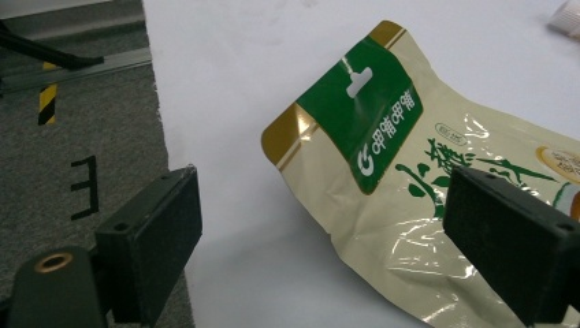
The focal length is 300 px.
(1) Can you tell how far the point at (x=272, y=274) is from the camera (centimeters)?
Solution: 12.1 cm
(2) Can you tell how far the point at (x=30, y=144) is from the camera (centimeters)?
Solution: 92.4 cm
(3) Can you tell how far the point at (x=517, y=26) is from the camera (centimeters)?
Solution: 21.6 cm
(4) Can you tell how far the point at (x=193, y=77) is from the camera (centimeters)?
Solution: 18.4 cm
(5) Can you tell how far the point at (x=297, y=293) is from the camera (centimeters)?
Solution: 11.7 cm
